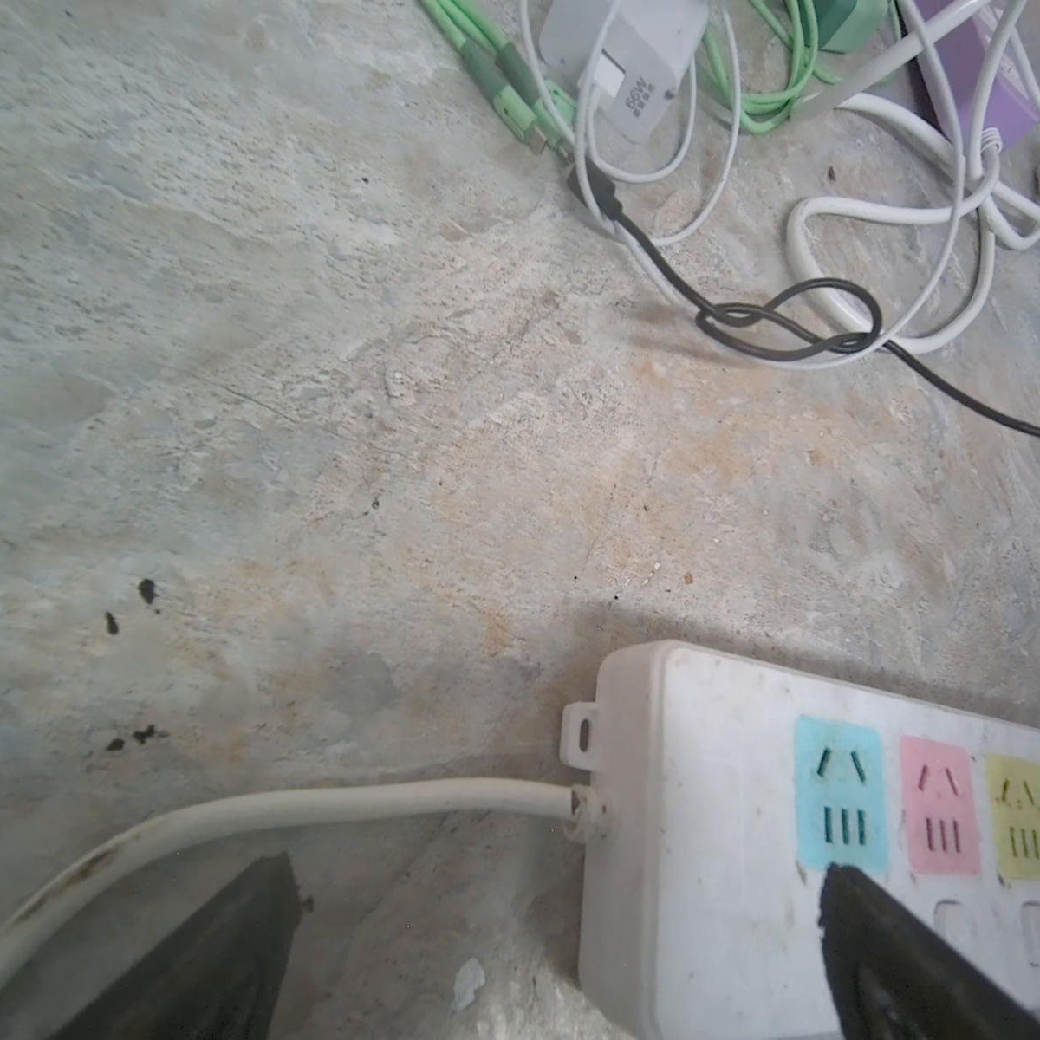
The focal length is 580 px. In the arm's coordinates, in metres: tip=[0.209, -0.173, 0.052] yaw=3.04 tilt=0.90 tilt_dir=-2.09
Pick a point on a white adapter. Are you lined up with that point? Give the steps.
White adapter: at (652, 41)
Going straight down, the gripper lands at: (457, 855)
Offset right in the image ≈ 0.044 m
Offset up in the image ≈ 0.238 m
Image right, in the arm's axes = (cos(yaw), sin(yaw)) = (cos(3.04), sin(3.04)) = (-0.995, 0.101)
Image up, in the arm's axes = (-sin(yaw), cos(yaw)) = (-0.101, -0.995)
Move = offset right × image right + offset up × image up = 0.044 × (-0.995, 0.101) + 0.238 × (-0.101, -0.995) = (-0.068, -0.232) m
Goal = tip + move = (0.209, -0.173) + (-0.068, -0.232) = (0.141, -0.405) m
Length of the move = √((-0.068)² + (-0.232)²) = 0.242 m
Lined up (within 0.02 m)? 0.242 ≥ 0.02, so no
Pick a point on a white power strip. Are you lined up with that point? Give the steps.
White power strip: at (762, 774)
Going straight down, the gripper lands at: (457, 855)
Offset right in the image ≈ 0.066 m
Offset up in the image ≈ 0.016 m
Image right, in the arm's axes = (cos(yaw), sin(yaw)) = (cos(3.04), sin(3.04)) = (-0.995, 0.101)
Image up, in the arm's axes = (-sin(yaw), cos(yaw)) = (-0.101, -0.995)
Move = offset right × image right + offset up × image up = 0.066 × (-0.995, 0.101) + 0.016 × (-0.101, -0.995) = (-0.067, -0.009) m
Goal = tip + move = (0.209, -0.173) + (-0.067, -0.009) = (0.142, -0.182) m
Length of the move = √((-0.067)² + (-0.009)²) = 0.068 m
Lined up (within 0.02 m)? 0.068 ≥ 0.02, so no
